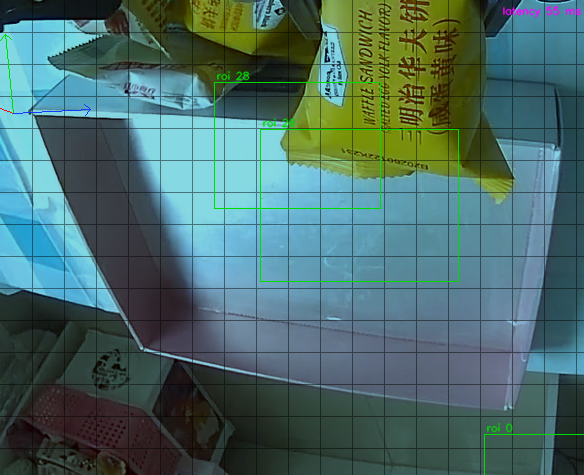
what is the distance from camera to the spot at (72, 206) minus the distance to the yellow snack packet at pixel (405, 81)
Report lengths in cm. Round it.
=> Behind the yellow snack packet at pixel (405, 81), at a greater camera distance, sits the spot at (72, 206), by 21 cm.
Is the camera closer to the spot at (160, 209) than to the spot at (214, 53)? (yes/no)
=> no
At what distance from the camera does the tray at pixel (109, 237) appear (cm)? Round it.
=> In this image, the depth of the tray at pixel (109, 237) is roughly 38 cm.
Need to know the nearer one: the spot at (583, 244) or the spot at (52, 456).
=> Looking at the spot at (583, 244) and the spot at (52, 456), the camera sits closer to the spot at (583, 244).
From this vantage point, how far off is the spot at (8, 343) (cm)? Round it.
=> The camera sees the spot at (8, 343) at a depth of 123 cm.
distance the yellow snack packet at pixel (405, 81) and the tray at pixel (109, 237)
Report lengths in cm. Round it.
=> Going straight from the yellow snack packet at pixel (405, 81) to the tray at pixel (109, 237) covers 29 cm.
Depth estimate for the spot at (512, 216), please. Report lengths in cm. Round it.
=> From where the picture was taken, the spot at (512, 216) is about 30 cm away.
